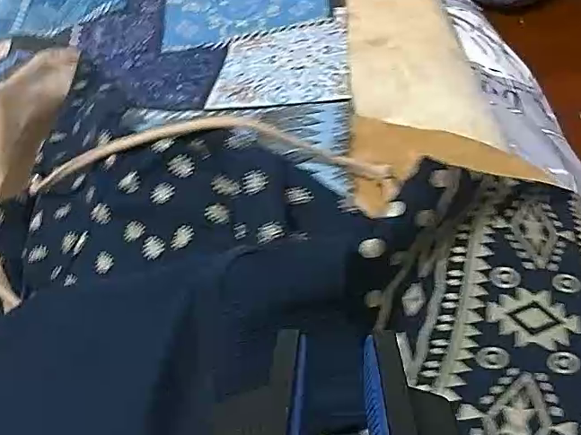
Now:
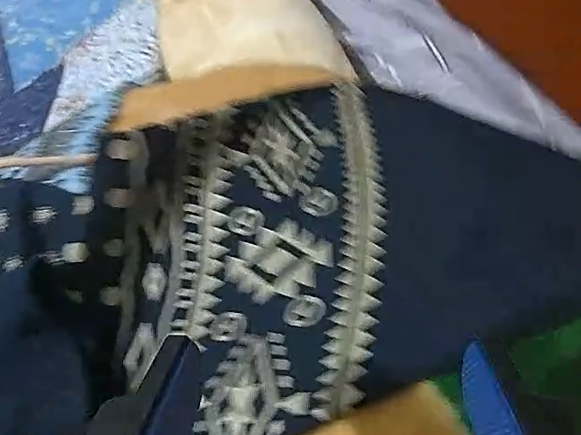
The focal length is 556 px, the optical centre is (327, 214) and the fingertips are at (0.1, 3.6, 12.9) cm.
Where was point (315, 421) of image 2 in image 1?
out of view
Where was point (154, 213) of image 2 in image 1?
[430, 241]
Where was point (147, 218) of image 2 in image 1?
[426, 243]
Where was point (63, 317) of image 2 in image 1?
[346, 304]
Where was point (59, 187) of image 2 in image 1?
[313, 177]
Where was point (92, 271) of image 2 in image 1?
[372, 271]
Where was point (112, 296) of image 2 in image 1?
[373, 299]
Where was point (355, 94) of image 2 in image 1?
out of view
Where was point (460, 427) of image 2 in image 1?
out of view
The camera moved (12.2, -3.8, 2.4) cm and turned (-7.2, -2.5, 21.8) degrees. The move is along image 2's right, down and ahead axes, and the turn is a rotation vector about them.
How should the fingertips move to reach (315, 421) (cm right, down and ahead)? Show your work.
In image 1: out of view, so can't triangulate
Depth by eye ≈ 15.1 cm
Right of the camera ≈ -0.3 cm
Down from the camera ≈ 5.9 cm
From the fingertips = (right, down, depth) − fingertips = (-0.3, 5.9, 15.1) − (0.1, 3.6, 12.9) = (-0.4, 2.3, 2.2) cm
Between the fingers? no
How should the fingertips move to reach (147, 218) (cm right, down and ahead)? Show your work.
In image 1: (426, 243)
Lens distortion: small
With the camera's turn undone = (426, 243) rotated by (7.2, 2.5, -21.8) degrees = (442, 131)
Parallax in x = 442 − 147 = 295 px
Pixels from centre = 442 − 327 = 115 px
Depth = (focal length × move right − pixels from centre × move ahead) / parallax = (556 × 12.2 − 115 × 2.4) / 295 = (6783.2 − 276) / 295 = 6507.2 / 295 = 22.1 cm
Right of the camera ≈ -7.4 cm
Down from the camera ≈ 0.2 cm
From the fingertips = (right, down, depth) − fingertips = (-7.4, 0.2, 22.1) − (0.1, 3.6, 12.9) = (-7.5, -3.4, 9.2) cm
Between the fingers? no
